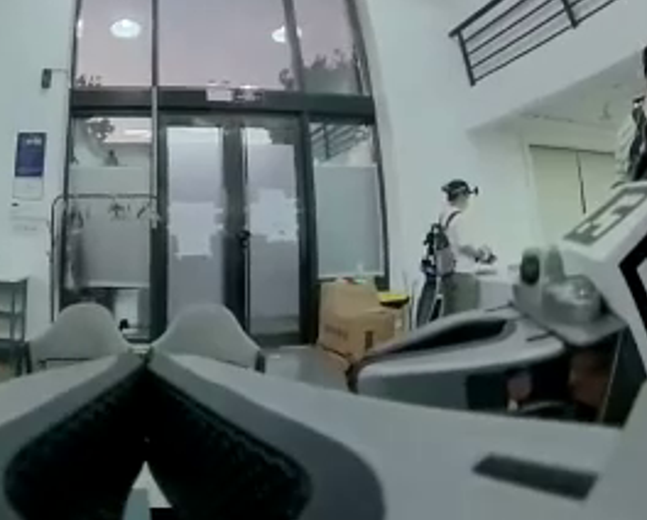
1. How far apart, point to point, are point 111,217 and point 430,3? (in m)
~4.93 m
2. How far apart, point to point, are point 251,217 and point 403,38? (in m)
~2.95 m
3. How far apart, point to point, are point 415,241 and point 261,155? (in m)
~1.94 m
4. Point 111,217 nearer to the lens than point 415,241? Yes or no?
Yes
